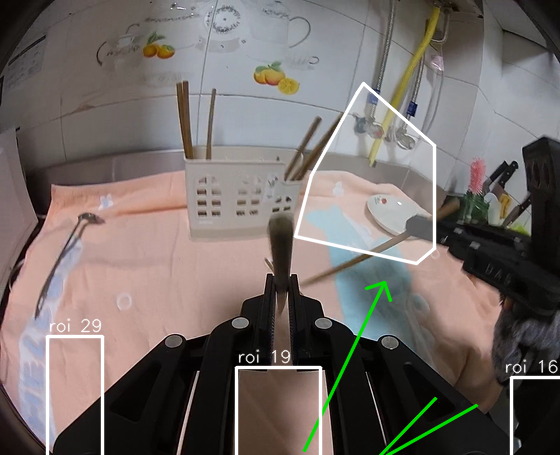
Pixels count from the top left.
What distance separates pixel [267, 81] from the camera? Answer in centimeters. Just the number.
36.2
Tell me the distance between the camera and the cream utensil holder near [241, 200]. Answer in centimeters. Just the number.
32.7
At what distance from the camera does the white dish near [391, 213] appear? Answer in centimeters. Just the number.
53.8
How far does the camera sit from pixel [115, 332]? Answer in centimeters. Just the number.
18.1
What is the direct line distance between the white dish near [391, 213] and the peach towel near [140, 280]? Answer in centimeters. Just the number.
58.9
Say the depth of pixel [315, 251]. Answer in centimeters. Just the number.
38.2
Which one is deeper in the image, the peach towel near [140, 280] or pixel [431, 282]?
pixel [431, 282]
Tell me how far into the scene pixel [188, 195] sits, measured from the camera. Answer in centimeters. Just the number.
29.7
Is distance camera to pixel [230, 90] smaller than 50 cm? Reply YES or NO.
YES
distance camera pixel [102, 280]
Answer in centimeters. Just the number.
22.6
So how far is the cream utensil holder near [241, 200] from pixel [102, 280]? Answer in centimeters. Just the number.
25.3
